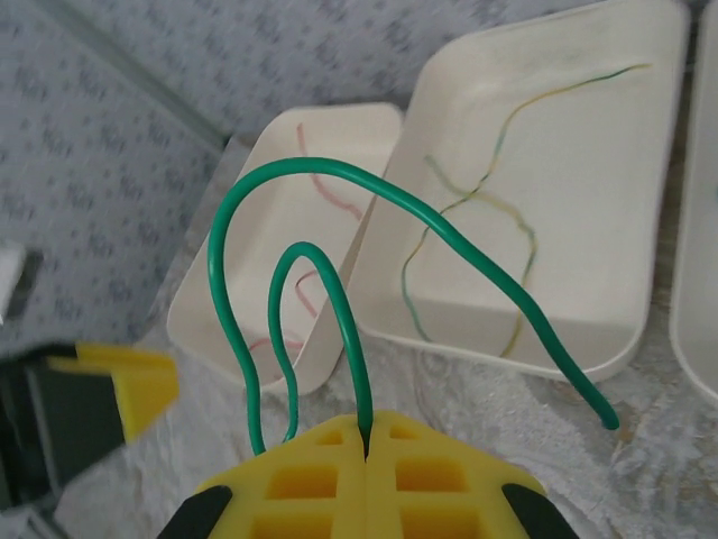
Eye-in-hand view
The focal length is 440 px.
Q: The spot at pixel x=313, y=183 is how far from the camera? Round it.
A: 26 inches.
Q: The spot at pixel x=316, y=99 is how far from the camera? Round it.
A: 28 inches.
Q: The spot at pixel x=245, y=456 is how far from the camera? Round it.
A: 20 inches.
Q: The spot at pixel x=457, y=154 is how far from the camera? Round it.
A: 21 inches.
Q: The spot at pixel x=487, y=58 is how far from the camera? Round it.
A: 20 inches.
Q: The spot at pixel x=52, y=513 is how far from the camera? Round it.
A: 27 inches.
